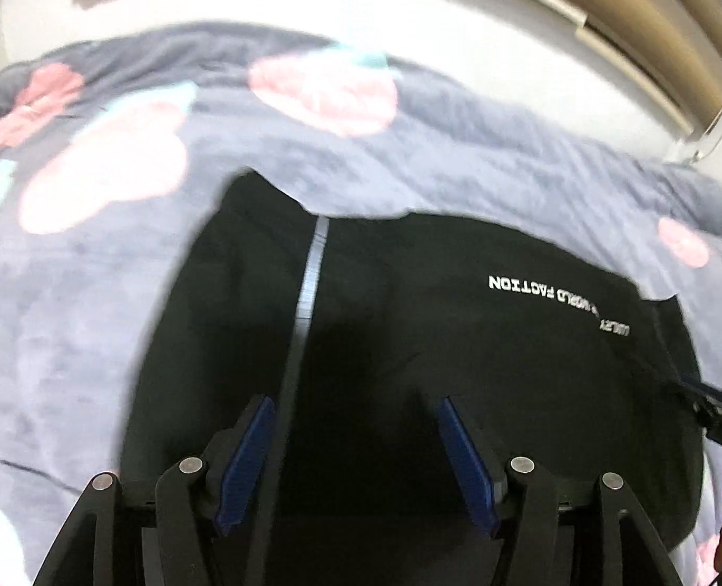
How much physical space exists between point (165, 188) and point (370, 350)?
0.259 m

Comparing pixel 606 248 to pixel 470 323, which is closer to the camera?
pixel 470 323

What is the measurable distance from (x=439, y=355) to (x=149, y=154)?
0.354 m

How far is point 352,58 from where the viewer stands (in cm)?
44.2

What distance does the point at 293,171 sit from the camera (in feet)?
1.013

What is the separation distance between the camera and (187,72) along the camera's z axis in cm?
37.5

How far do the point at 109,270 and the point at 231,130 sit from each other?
0.686 ft

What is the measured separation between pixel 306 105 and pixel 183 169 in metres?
0.196

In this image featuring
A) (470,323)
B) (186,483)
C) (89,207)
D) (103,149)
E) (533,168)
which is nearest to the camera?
(186,483)

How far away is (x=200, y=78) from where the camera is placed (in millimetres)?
373

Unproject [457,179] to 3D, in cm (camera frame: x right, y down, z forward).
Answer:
(11.8, -14.0, 37.2)

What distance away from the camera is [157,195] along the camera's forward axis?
0.854ft

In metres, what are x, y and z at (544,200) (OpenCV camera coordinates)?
(0.254, -0.132, 0.391)

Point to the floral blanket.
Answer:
(75, 298)

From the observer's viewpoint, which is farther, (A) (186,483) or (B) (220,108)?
(B) (220,108)

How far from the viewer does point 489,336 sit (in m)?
0.163

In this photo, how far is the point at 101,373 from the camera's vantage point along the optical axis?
0.173m

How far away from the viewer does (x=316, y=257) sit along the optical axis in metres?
0.195
